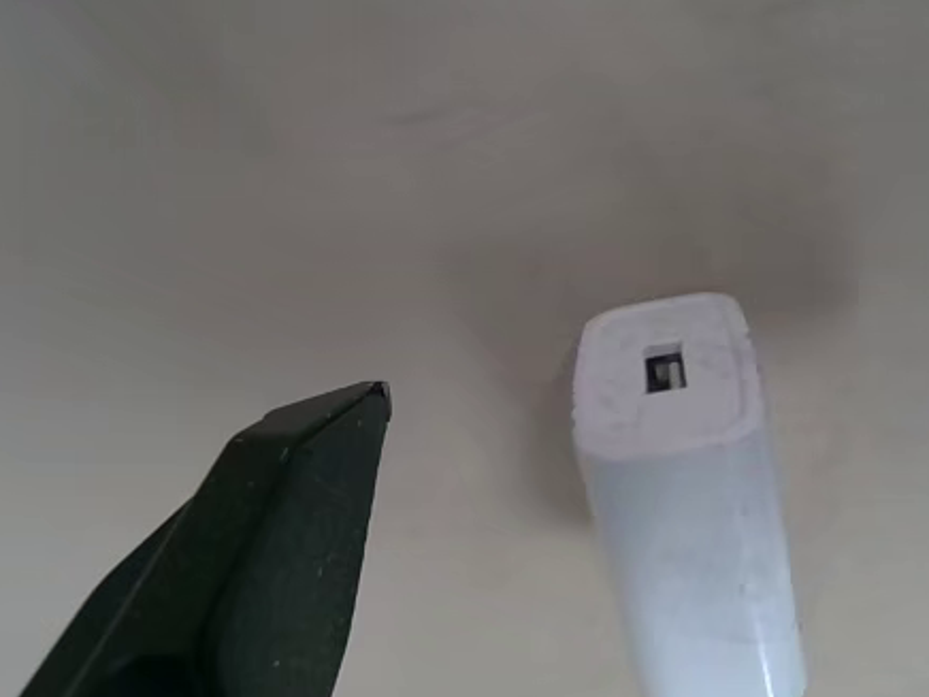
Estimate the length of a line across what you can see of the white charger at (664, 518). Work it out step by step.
Real span ≈ 2.1 cm
Endpoints: (600, 529), (778, 499)
Span in pixels = √((778 - 600)² + (529 - 499)²) = 181 px
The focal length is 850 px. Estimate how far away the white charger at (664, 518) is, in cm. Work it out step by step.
Distance = focal length · real span / span in pixels = 850 · 2.1 / 181 = 9.9 cm
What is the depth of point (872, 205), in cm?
11.0
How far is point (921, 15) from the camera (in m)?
0.099
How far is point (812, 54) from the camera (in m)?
0.101
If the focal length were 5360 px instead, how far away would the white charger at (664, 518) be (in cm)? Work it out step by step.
Distance = focal length · real span / span in pixels = 5360 · 2.1 / 181 = 62.2 cm
